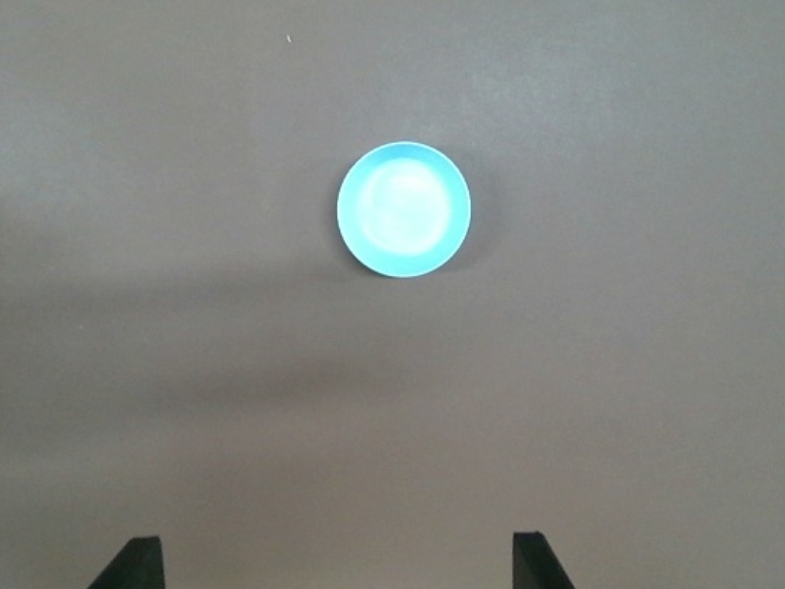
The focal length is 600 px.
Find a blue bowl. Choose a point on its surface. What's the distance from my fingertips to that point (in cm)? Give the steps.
Where the fingertips would meet: at (338, 543), depth: about 16.4 cm
Blue bowl: at (402, 203), depth: about 55.7 cm
Forward = object depth - fingertip depth = 55.7 - 16.4 = 39.3 cm
Right of the fingertips: about 3.4 cm
Down from the fingertips: about -17.6 cm
Straight-line distance = sqrt(forward^2 + right^2 + down^2) = sqrt(39.3^2 + 3.4^2 + (-17.6)^2) = 43.2 cm
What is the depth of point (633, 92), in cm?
53.3
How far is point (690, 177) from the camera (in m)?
0.55
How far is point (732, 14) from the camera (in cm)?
51.3
